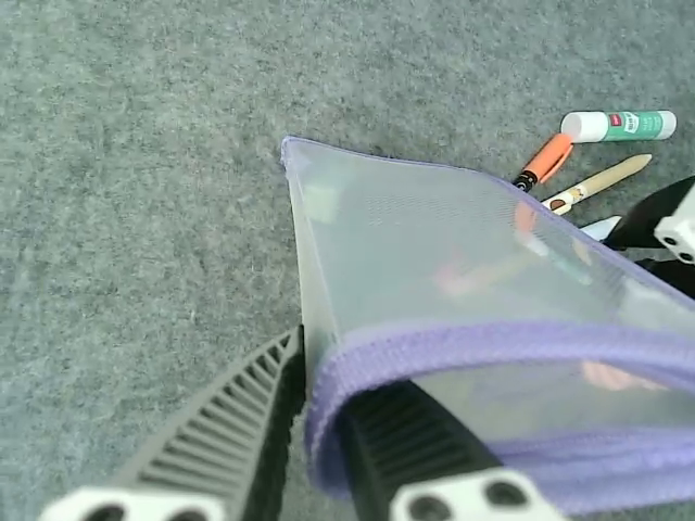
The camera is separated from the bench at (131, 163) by 10 inches.
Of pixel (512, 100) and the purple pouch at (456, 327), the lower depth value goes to the purple pouch at (456, 327).
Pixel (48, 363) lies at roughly 9 inches from the camera.
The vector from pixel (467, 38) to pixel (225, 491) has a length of 13 inches.
